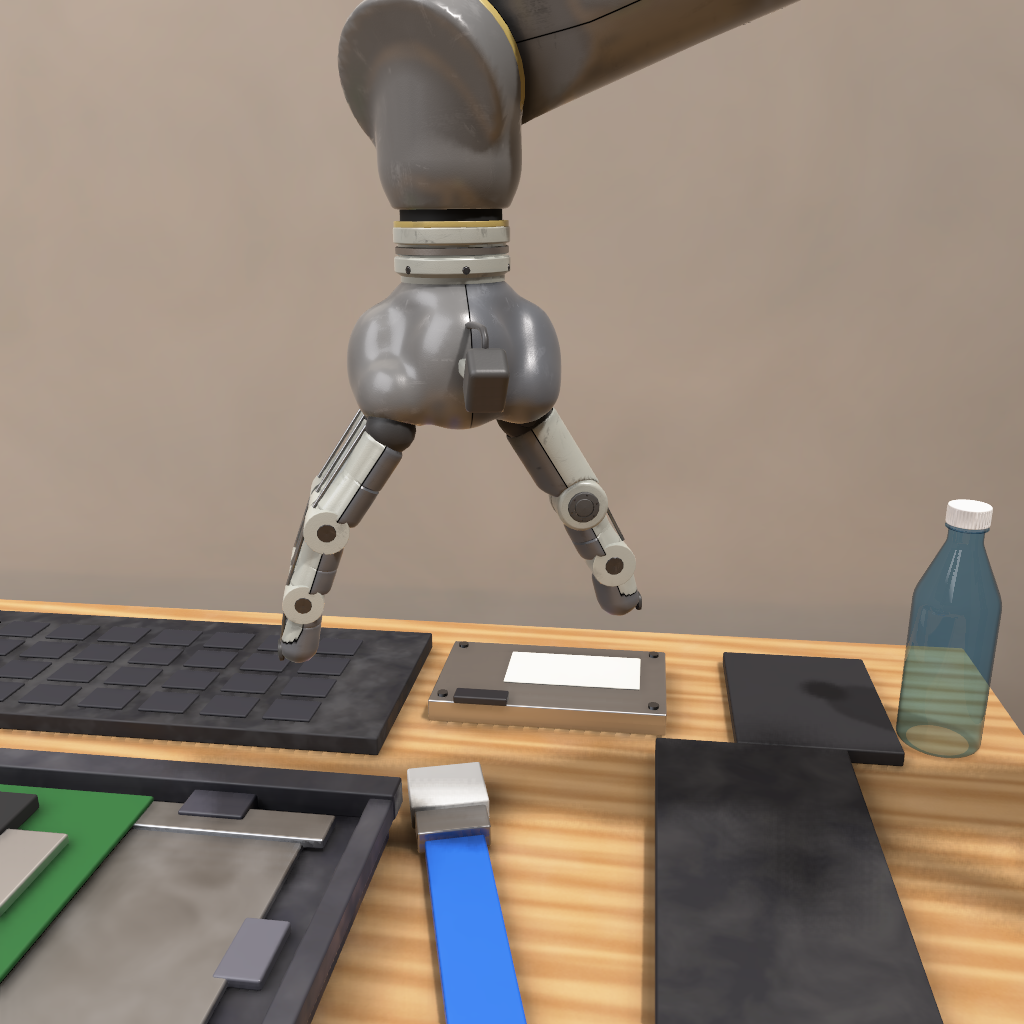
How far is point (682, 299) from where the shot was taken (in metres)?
1.037

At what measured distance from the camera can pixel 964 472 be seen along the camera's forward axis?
105.0 centimetres

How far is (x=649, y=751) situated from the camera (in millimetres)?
845

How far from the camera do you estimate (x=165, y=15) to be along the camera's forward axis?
1024 mm

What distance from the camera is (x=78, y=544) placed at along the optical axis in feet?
4.047

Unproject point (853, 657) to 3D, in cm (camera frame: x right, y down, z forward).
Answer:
(36.2, 15.4, 101.7)

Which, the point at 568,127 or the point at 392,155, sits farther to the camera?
the point at 568,127

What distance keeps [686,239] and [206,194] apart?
53.5 centimetres

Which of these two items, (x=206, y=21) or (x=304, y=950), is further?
(x=206, y=21)

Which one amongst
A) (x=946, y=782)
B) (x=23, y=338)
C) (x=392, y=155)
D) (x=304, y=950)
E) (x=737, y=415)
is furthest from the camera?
(x=23, y=338)

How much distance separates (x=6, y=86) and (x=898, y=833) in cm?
117.0

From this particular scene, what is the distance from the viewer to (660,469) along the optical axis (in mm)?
1096

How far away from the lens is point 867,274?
100.3 cm

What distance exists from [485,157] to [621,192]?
0.600m

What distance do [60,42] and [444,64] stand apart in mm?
831

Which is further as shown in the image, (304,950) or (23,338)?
(23,338)

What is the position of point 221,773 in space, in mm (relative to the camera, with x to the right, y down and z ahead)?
(-221, 198, 728)

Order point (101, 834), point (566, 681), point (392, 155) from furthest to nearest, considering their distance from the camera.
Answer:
point (566, 681)
point (101, 834)
point (392, 155)

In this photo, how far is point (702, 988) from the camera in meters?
0.563

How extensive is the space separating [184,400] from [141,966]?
0.735 meters

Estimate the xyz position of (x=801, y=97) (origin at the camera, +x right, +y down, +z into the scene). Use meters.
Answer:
(0.290, -0.415, 0.962)

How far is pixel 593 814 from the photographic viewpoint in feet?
2.487

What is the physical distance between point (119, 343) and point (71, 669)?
40.3 cm
